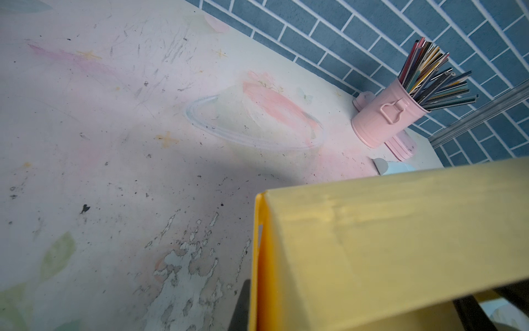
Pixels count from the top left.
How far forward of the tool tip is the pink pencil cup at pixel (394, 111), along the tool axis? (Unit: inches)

13.2

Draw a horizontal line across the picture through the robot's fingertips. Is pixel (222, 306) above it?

no

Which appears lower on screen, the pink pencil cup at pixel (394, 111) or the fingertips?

the fingertips

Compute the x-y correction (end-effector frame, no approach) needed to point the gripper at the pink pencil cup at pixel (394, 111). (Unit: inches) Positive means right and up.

(11.2, 1.5)

